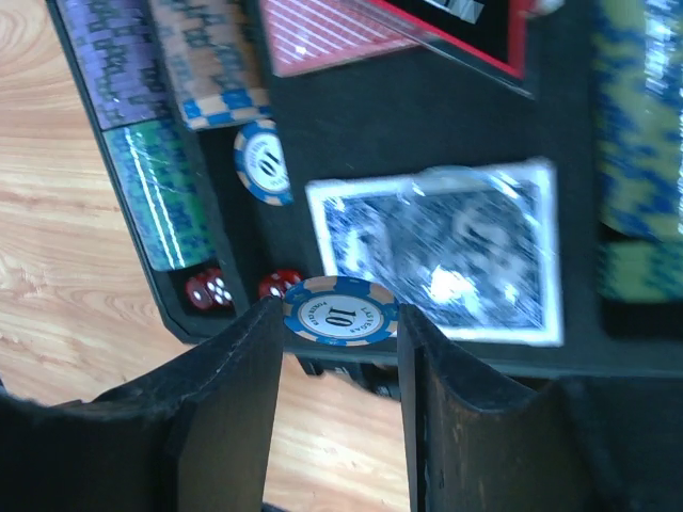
Checking: how far is point <143, 175> from my camera right now? (in centimeters) Round it.
Answer:
21 cm
Checking: how far is point <648, 365> from my camera right now? (in centimeters) Round it.
Answer:
15 cm
Checking: how far is point <440, 210> from my camera right now? (in centimeters) Round it.
Answer:
15 cm
